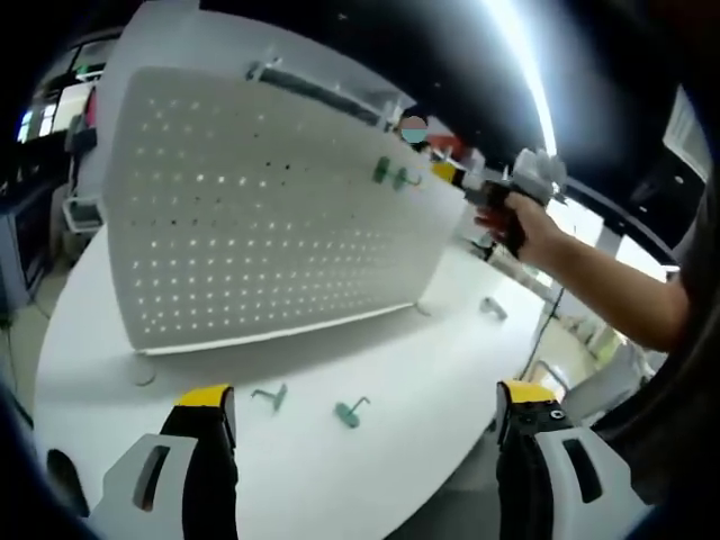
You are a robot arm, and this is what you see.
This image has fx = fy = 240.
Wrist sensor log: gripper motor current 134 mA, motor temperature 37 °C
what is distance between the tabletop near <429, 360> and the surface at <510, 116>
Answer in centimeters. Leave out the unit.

392.8

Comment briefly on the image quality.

Wide-angle distortion, slightly blurry, bright overhead light

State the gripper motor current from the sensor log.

134 mA

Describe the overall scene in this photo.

A white board full of small holes stands on a white table, with a few green hooks lying on the table and a couple more on the board. On the right, a person's arm reaches in holding a dark device with a yellow tip. The room behind has a dark ceiling with a bright strip light.

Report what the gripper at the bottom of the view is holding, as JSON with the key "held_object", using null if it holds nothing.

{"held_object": null}

